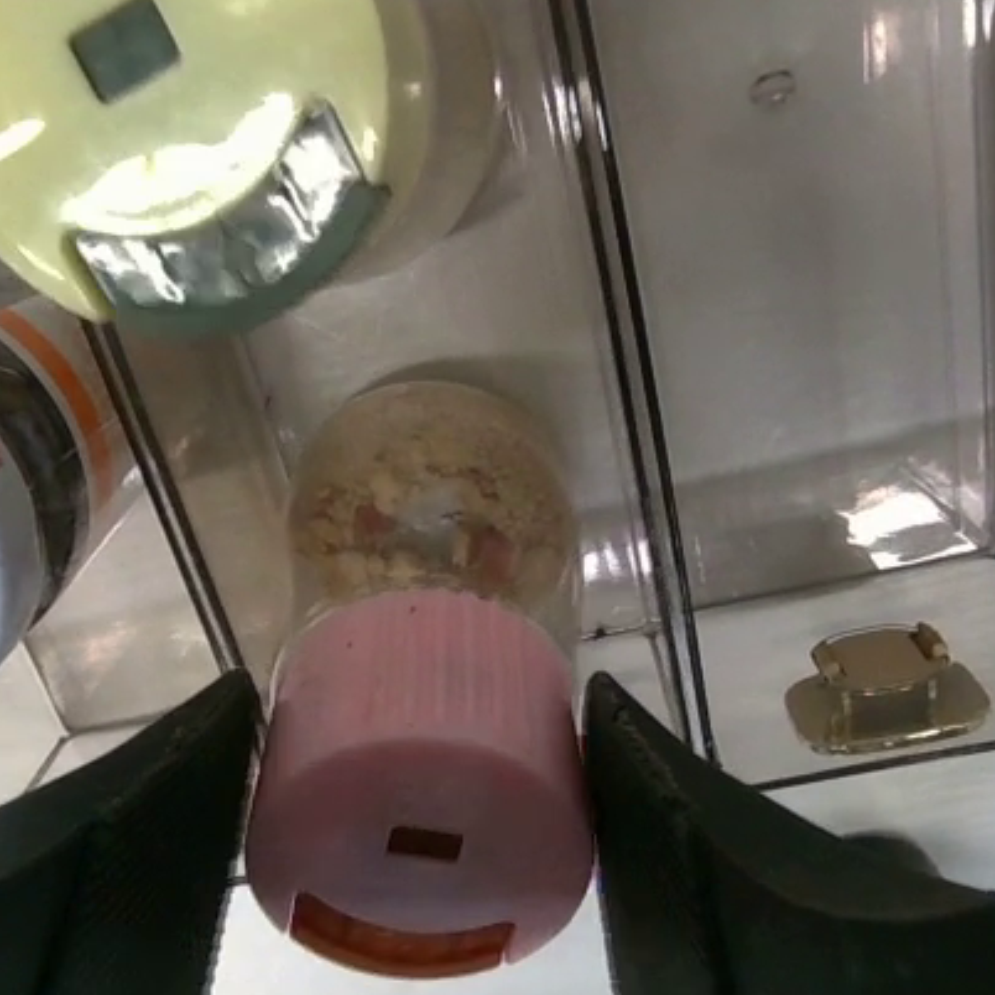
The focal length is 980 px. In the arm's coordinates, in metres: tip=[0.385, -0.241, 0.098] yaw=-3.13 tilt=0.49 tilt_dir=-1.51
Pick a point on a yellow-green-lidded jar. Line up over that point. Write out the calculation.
Yellow-green-lidded jar: at (144, 110)
Where the gripper would land: (413, 684)
Offset right in the image ≈ -0.022 m
Offset up in the image ≈ 0.078 m
Image right, in the arm's axes = (cos(yaw), sin(yaw)) = (cos(-3.13), sin(-3.13)) = (-1.000, -0.012)
Image up, in the arm's axes = (-sin(yaw), cos(yaw)) = (0.012, -1.000)
Move = offset right × image right + offset up × image up = -0.022 × (-1.000, -0.012) + 0.078 × (0.012, -1.000) = (0.023, -0.078) m
Goal = tip + move = (0.385, -0.241) + (0.023, -0.078) = (0.408, -0.319) m
Length of the move = √(0.023² + (-0.078)²) = 0.081 m
Lined up before moving (within 0.02 m)? 0.081 ≥ 0.02, so no
